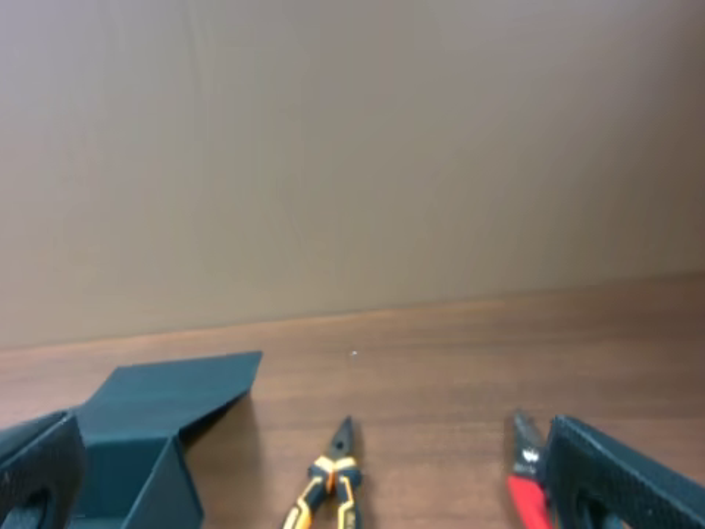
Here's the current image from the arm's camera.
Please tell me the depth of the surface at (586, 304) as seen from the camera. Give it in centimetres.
About 59.6cm.
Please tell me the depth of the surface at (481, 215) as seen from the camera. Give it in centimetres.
About 61.0cm.
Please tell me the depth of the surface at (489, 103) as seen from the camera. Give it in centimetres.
About 55.7cm.
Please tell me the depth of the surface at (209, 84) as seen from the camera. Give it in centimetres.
About 55.2cm.
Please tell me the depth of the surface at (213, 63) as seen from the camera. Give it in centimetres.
About 54.2cm.
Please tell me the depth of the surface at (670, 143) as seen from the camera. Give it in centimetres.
About 57.3cm.
